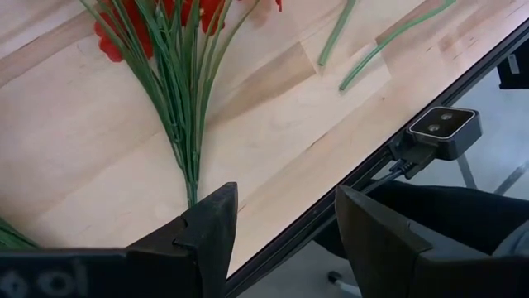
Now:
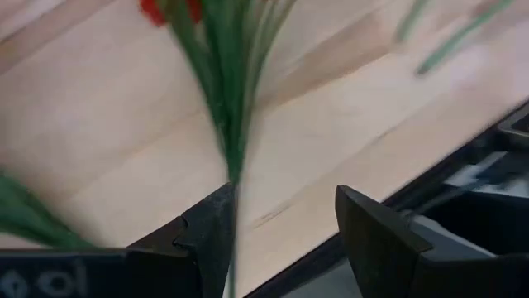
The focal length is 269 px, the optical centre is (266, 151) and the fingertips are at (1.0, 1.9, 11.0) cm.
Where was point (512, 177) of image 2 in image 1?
[414, 167]
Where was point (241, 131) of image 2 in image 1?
[195, 146]
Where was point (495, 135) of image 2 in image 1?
[405, 135]
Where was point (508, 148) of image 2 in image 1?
[416, 145]
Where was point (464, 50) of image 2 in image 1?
[373, 69]
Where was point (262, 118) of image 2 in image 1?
[212, 135]
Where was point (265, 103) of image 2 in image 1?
[213, 122]
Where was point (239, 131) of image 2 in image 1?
[193, 146]
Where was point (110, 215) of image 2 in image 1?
[78, 229]
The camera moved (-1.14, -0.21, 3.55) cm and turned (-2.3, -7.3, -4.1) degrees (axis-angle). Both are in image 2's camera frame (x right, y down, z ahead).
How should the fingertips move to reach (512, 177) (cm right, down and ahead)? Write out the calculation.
In image 1: (414, 167)
Lens distortion: small
Corrected for the turn = (414, 167) rotated by (2.3, 7.3, 4.1) degrees = (460, 170)
Shift in x = 460 - 512 = -52 px
Pixels from centre = 460 - 266 = 194 px
Depth = (focal length × move right - pixels from centre × move ahead) / shift = (269 × (-1.14) - 194 × 3.55) / (-52) = (-306.66 - 688.7) / (-52) = -995.36 / (-52) = 19.1 cm
Right of the camera ≈ 17.7 cm
Down from the camera ≈ 1.9 cm
From the fingertips = (right, down, depth) - fingertips = (17.7, 1.9, 19.1) - (1.0, 1.9, 11.0) = (16.7, 0.0, 8.1) cm
Would the fingertips close on that exact spot? no
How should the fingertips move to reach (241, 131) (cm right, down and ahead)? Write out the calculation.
In image 1: (195, 146)
Lens distortion: small
Corrected for the turn = (195, 146) rotated by (2.3, 7.3, 4.1) degrees = (231, 132)
Shift in x = 231 - 241 = -10 px
Pixels from centre = 231 - 266 = -35 px
Depth = (focal length × move right - pixels from centre × move ahead) / shift = (269 × (-1.14) - (-35) × 3.55) / (-10) = (-306.66 - (-124.25)) / (-10) = -182.41 / (-10) = 18.2 cm
Right of the camera = (x - centre x) × depth / focal length = (241 - 266) × 18.2 / 269 = -1.7 cm
Down from the camera = (y - centre y) × depth / focal length = (131 - 151) × 18.2 / 269 = -1.4 cm
From the fingertips = (right, down, depth) - fingertips = (-1.7, -1.4, 18.2) - (1.0, 1.9, 11.0) = (-2.7, -3.3, 7.2) cm
Would the fingertips close on that exact spot? no
